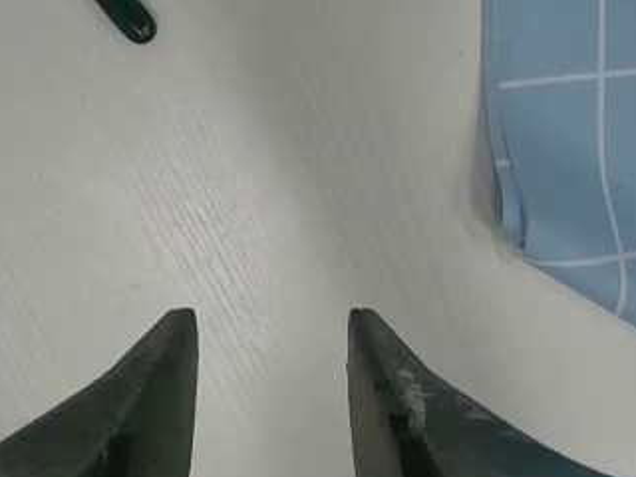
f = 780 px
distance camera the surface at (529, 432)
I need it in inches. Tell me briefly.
15.6 in from the camera.
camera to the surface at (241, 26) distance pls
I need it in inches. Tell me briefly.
That's 13.0 in.
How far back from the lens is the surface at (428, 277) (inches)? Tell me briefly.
It's 14.5 in away.
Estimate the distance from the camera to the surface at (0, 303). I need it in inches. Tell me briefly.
Somewhere near 14.0 in.
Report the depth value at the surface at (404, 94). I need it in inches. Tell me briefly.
13.5 in, roughly.
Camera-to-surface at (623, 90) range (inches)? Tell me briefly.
13.7 in from the camera.
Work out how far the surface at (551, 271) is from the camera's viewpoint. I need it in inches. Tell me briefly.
I'd estimate 14.5 in.
